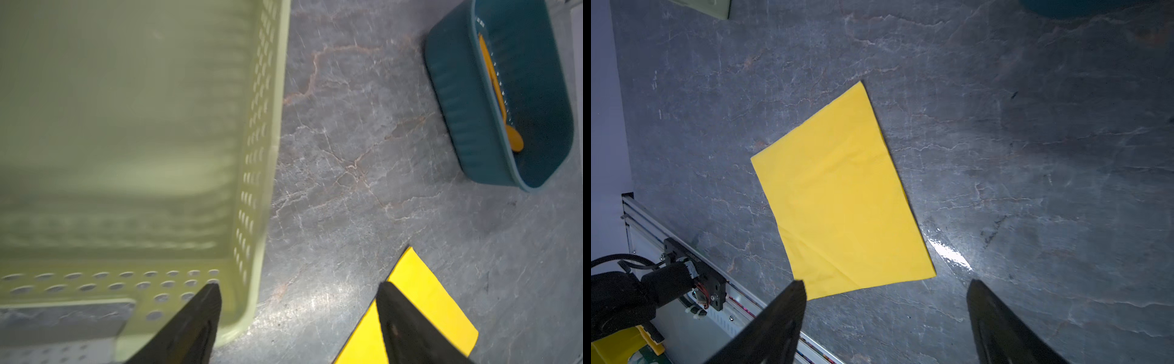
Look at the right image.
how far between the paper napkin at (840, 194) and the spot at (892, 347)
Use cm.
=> 18.5 cm or so.
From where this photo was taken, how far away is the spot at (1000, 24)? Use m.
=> Roughly 0.156 m.
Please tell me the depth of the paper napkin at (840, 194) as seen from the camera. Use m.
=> Approximately 0.241 m.
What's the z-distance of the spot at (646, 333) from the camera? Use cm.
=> It's about 55.2 cm away.
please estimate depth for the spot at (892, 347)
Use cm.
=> The camera is 24.8 cm from the spot at (892, 347).
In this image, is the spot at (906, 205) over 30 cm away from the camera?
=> no
